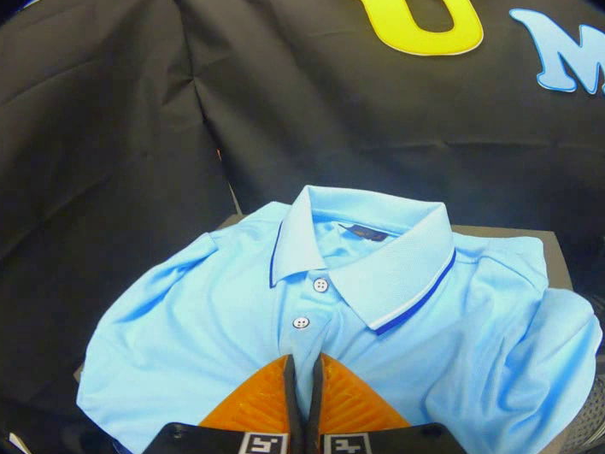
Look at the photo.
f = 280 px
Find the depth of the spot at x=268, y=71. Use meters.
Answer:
0.614 m.
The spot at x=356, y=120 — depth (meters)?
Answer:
0.670 m.
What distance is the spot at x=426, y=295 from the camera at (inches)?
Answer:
6.6 in.
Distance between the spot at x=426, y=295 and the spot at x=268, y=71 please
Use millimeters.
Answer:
702 mm.
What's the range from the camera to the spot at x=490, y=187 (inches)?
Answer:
23.9 in.
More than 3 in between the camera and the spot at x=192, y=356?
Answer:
Yes.
